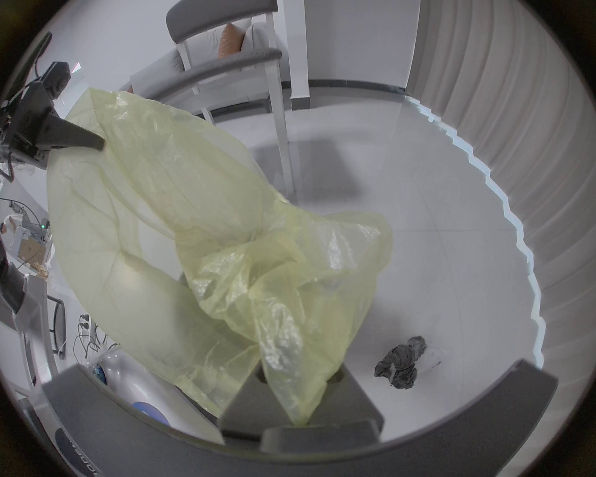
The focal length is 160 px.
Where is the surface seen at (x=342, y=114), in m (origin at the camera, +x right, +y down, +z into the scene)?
(0.313, -0.861, 0.927)

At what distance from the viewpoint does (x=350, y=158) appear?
0.669m

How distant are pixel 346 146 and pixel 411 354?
84.8 centimetres

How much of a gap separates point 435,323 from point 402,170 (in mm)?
619

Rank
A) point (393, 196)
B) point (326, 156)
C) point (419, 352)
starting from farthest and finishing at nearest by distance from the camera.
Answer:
point (326, 156)
point (393, 196)
point (419, 352)

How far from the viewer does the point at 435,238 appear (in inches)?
17.84

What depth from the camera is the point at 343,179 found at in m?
0.602

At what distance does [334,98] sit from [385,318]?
162.0cm

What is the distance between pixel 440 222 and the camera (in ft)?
1.571

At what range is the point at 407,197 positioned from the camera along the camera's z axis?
543 millimetres

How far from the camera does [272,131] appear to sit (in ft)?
2.774

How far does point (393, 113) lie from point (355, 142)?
0.700m

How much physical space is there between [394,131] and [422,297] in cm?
97.6

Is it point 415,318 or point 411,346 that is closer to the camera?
point 411,346

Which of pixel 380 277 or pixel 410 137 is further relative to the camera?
pixel 410 137

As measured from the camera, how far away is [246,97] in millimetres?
878

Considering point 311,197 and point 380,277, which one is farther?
point 311,197

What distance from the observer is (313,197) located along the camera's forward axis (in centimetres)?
56.7

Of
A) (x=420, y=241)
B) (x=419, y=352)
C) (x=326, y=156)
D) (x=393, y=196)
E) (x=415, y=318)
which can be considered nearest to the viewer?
(x=419, y=352)

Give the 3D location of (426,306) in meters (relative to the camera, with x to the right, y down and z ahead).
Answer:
(0.365, 0.193, 0.361)

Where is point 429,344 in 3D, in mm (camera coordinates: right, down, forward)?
(359, 288, 311)

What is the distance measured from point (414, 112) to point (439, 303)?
1.606 meters

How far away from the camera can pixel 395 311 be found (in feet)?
1.212
